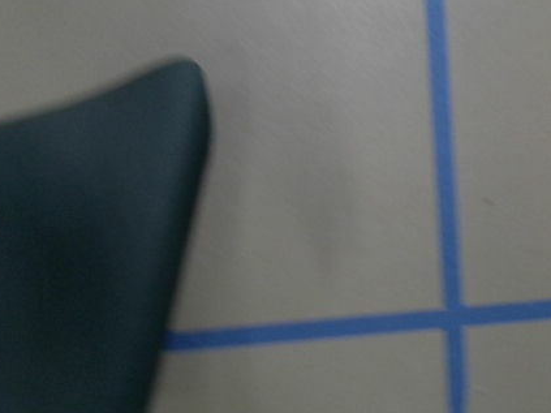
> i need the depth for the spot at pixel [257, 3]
around 30.3 centimetres
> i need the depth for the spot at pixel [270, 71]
around 30.1 centimetres
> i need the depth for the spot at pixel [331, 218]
around 29.5 centimetres
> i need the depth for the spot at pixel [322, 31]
around 30.2 centimetres
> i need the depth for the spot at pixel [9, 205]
around 29.4 centimetres
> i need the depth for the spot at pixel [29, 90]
around 30.2 centimetres
